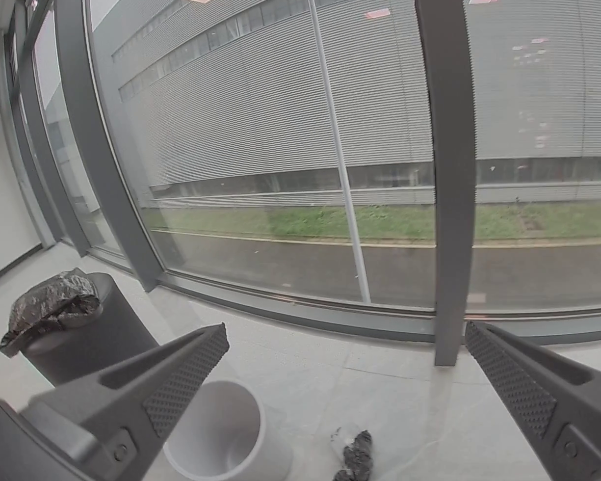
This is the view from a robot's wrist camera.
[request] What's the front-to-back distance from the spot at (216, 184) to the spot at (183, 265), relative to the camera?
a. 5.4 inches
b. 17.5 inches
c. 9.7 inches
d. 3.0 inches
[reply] b
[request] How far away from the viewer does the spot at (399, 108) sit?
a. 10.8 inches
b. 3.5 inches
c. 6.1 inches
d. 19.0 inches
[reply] d
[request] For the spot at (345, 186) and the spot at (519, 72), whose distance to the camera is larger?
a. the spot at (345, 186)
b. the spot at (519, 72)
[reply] a
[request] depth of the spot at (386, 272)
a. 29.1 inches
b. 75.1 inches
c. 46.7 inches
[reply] a
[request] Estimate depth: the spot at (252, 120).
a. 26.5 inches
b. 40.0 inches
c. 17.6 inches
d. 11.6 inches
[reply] a
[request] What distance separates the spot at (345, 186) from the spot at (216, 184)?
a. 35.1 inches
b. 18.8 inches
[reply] b
